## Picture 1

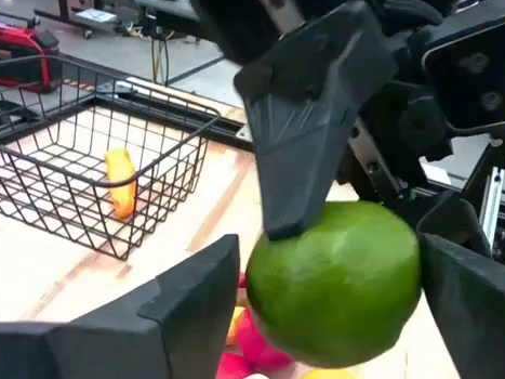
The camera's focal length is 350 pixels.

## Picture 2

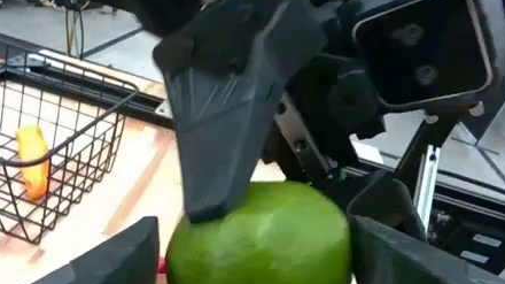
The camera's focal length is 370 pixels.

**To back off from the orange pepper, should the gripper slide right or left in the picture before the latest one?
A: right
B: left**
A: right

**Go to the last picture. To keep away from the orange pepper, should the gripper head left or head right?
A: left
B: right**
B: right

